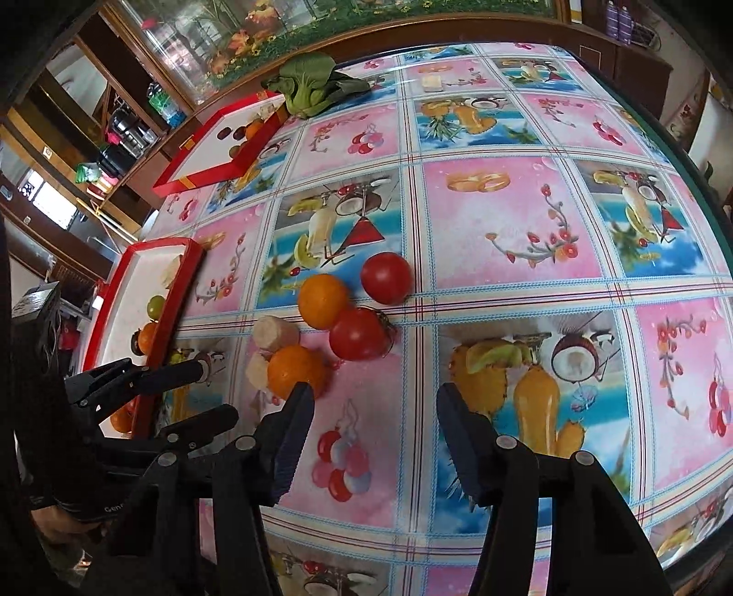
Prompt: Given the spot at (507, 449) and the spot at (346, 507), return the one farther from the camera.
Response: The spot at (346, 507).

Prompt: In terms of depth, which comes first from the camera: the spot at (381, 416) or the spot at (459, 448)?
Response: The spot at (459, 448).

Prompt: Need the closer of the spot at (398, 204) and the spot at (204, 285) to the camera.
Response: The spot at (398, 204).

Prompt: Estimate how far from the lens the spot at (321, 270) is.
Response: 21.4 centimetres.

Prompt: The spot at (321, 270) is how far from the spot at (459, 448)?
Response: 16.7 centimetres.

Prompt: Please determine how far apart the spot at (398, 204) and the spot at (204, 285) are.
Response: 21.2 centimetres.

